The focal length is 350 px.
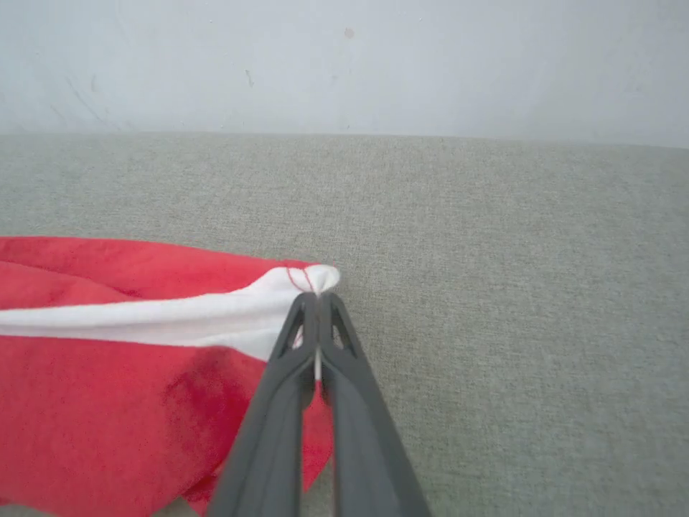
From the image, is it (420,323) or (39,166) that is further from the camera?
(39,166)

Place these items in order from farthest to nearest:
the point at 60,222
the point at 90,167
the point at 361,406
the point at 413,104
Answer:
the point at 413,104 → the point at 90,167 → the point at 60,222 → the point at 361,406

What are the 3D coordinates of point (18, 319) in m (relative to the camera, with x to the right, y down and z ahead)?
(-0.160, 0.030, 0.160)

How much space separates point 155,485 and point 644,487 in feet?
0.627

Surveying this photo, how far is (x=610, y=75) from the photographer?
1.259ft

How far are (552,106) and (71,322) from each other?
49.7cm

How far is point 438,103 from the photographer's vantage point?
1.412 feet

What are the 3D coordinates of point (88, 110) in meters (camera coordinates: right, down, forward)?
(-0.377, -0.219, 0.488)

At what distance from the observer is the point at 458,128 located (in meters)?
0.453

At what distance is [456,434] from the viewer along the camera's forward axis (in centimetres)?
15.4

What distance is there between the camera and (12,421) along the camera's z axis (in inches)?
5.37

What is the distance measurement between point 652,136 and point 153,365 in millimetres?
565

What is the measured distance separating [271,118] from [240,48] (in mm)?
91

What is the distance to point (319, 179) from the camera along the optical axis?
0.274 meters

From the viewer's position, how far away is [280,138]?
0.323 m

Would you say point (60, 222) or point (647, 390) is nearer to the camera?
point (647, 390)

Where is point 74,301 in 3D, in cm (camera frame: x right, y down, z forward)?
(-13.5, 2.1, 16.6)

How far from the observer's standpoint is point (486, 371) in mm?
172

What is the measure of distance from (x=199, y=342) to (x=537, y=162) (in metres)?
0.279

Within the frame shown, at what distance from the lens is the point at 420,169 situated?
11.11 inches

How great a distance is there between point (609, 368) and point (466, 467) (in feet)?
0.290

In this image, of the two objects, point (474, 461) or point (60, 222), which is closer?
point (474, 461)

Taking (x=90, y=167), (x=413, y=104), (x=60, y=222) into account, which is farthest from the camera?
(x=413, y=104)
